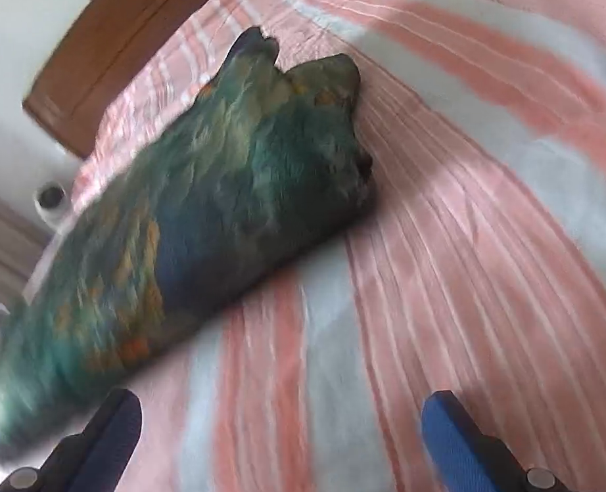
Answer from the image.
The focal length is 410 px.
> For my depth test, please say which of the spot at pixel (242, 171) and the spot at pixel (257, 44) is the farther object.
spot at pixel (257, 44)
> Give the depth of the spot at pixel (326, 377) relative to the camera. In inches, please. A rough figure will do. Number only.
6
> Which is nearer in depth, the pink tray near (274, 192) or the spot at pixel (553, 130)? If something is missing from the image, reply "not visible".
not visible
